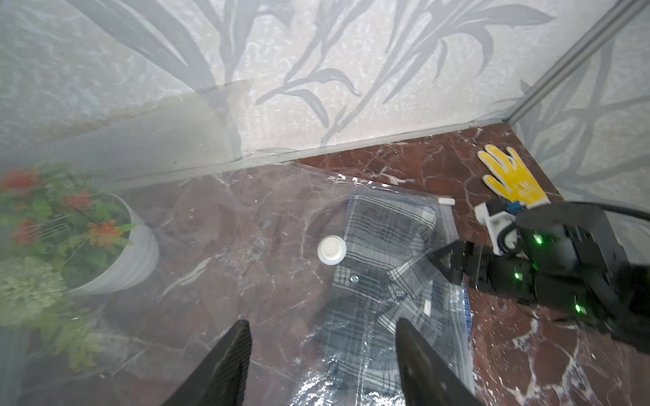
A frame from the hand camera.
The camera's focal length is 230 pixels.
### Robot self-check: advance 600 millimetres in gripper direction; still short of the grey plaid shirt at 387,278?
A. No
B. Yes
A. No

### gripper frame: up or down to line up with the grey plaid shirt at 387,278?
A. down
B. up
A. down

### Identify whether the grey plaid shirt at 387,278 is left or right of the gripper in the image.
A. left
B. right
B. right

